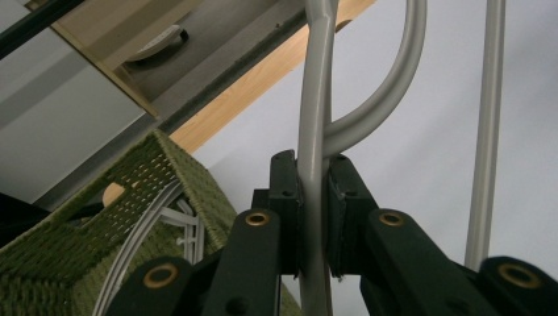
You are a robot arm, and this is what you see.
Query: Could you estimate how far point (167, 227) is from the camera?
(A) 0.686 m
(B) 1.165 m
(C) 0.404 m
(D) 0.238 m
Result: (C) 0.404 m
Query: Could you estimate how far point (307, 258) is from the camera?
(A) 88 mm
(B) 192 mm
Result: (A) 88 mm
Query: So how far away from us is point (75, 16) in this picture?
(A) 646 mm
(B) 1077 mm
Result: (B) 1077 mm
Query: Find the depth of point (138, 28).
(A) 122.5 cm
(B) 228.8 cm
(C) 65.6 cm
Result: (A) 122.5 cm
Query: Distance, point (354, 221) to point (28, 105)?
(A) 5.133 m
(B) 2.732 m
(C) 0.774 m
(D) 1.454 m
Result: (D) 1.454 m
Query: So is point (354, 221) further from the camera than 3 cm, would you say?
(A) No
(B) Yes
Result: (B) Yes
